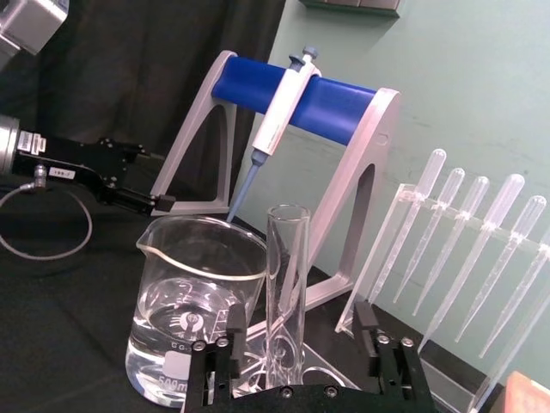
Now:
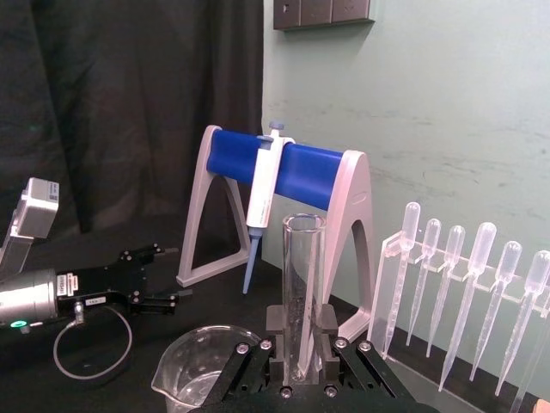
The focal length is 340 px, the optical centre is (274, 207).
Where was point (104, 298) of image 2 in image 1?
[73, 174]
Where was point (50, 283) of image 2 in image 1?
[13, 131]
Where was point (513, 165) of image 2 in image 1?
[495, 180]
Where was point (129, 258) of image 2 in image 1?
[110, 145]
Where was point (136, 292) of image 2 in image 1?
[113, 178]
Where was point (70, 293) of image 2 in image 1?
[35, 152]
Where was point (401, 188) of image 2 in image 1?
[384, 183]
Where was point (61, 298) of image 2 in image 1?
[22, 153]
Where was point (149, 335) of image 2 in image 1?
[106, 245]
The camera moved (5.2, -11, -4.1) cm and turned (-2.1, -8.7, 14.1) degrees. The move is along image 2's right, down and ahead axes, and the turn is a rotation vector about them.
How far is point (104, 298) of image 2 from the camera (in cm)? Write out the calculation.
Same point in image 1: (73, 174)
Lens distortion: small
With the camera's turn undone = (73, 174) rotated by (2.1, 8.7, -14.1) degrees = (133, 205)
Parallax in y = 205 - 298 = -93 px
Pixels from centre = 205 - 207 = -2 px
Depth = (focal length × move down - pixels from centre × move ahead) / parallax = (340 × (-11) - (-2) × (-4.1)) / (-93) = (-3740 - 8.2) / (-93) = -3748.2 / (-93) = 40.3 cm
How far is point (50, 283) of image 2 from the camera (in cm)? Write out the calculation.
Same point in image 1: (13, 131)
Lens distortion: small
With the camera's turn undone = (13, 131) rotated by (2.1, 8.7, -14.1) degrees = (75, 180)
Parallax in y = 180 - 283 = -103 px
Pixels from centre = 180 - 207 = -27 px
Depth = (focal length × move down - pixels from centre × move ahead) / parallax = (340 × (-11) - (-27) × (-4.1)) / (-103) = (-3740 - 110.7) / (-103) = -3850.7 / (-103) = 37.4 cm
